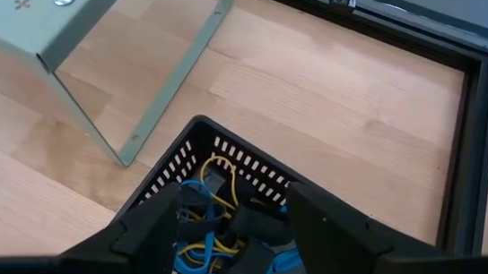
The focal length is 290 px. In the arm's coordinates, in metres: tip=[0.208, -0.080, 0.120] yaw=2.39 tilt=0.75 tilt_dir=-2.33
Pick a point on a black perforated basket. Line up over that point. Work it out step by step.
Black perforated basket: at (221, 157)
Going straight down, the gripper lands at: (223, 230)
Error right in the picture: about 0.000 m
Error up in the picture: about 0.057 m
Picture right, in the arm's axes = (cos(yaw), sin(yaw)) = (cos(2.39), sin(2.39)) = (-0.731, 0.683)
Picture up, in the arm's axes = (-sin(yaw), cos(yaw)) = (-0.683, -0.731)
Move = error right * picture right + error up * picture up = 0.000 * (-0.731, 0.683) + 0.057 * (-0.683, -0.731) = (-0.039, -0.042) m
Target = tip + move = (0.208, -0.080) + (-0.039, -0.042) = (0.169, -0.122) m
Length of the move = sqrt((-0.039)^2 + (-0.042)^2) = 0.057 m
Lined up to begin with (within 0.02 m)? 0.057 >= 0.02, so no
